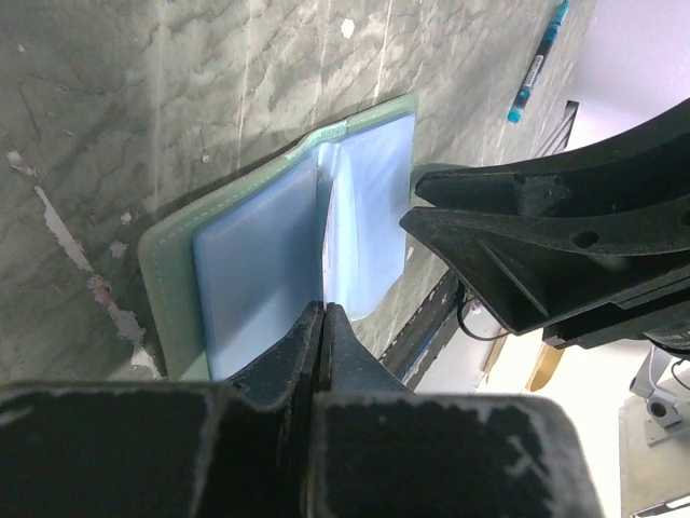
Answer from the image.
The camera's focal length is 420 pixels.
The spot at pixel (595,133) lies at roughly 62.5 centimetres from the camera.
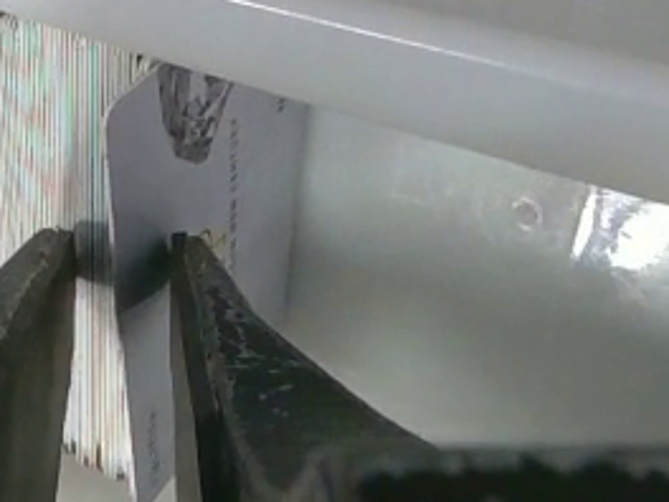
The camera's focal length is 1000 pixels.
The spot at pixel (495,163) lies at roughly 17.7 centimetres from the camera.
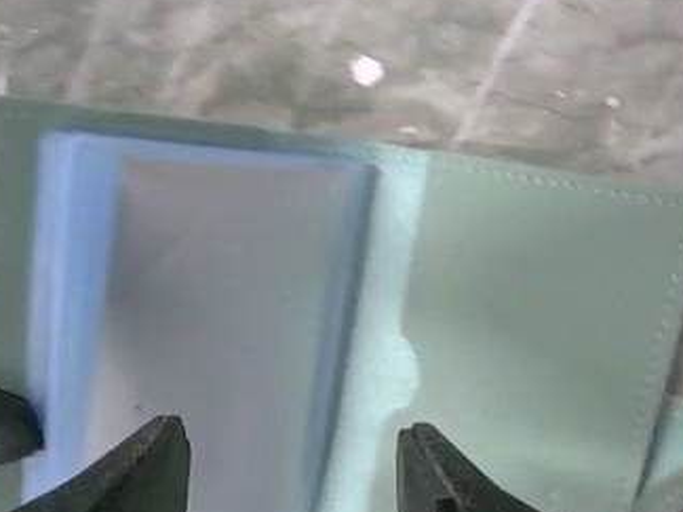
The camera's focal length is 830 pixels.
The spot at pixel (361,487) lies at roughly 20.2 centimetres from the camera.
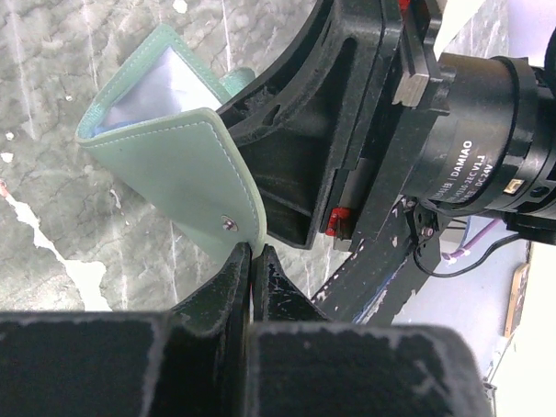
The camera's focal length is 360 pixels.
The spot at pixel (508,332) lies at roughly 73.6 centimetres from the camera.
